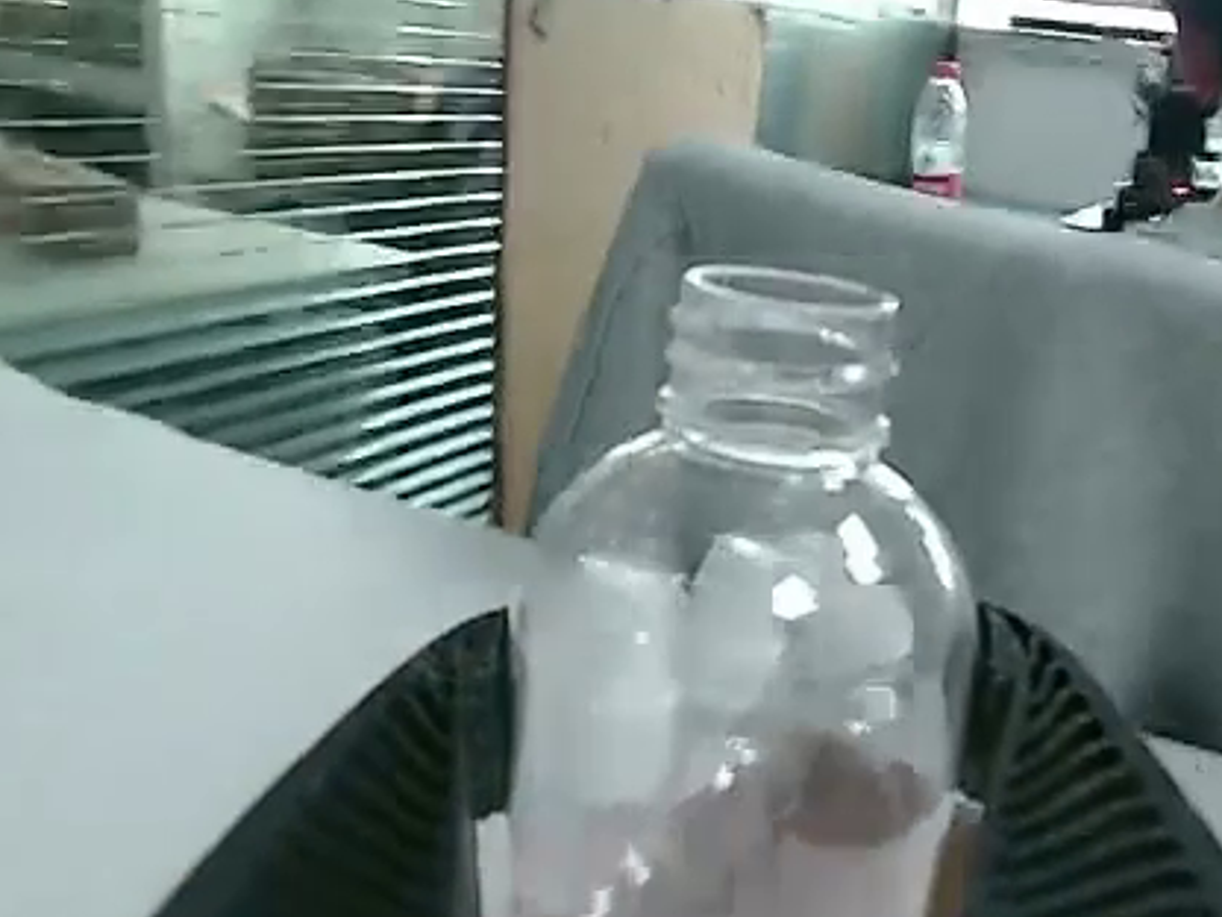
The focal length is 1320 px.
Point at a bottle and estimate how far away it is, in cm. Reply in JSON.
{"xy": [741, 633], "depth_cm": 11.7}
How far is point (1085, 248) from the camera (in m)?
0.458
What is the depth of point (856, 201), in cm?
49.1
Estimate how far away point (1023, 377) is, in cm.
46.1
